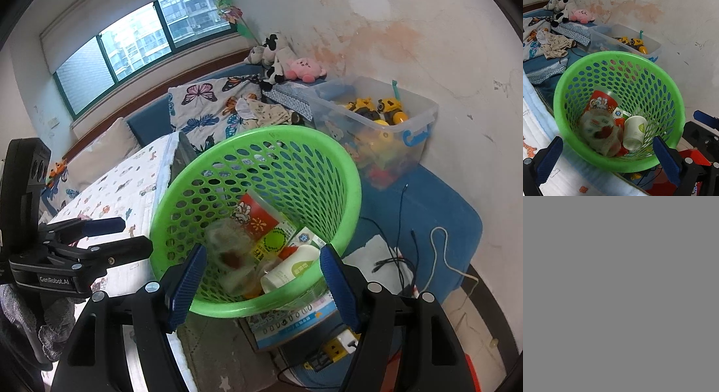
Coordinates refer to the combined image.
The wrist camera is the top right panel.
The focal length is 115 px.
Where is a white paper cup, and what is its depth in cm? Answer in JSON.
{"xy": [634, 133], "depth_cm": 28.1}
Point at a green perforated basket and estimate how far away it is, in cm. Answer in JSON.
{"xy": [618, 53], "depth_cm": 27.2}
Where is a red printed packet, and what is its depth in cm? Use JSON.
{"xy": [602, 103], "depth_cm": 28.5}
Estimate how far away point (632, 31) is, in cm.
71.5
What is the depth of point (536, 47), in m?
0.722
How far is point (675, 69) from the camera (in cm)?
69.6
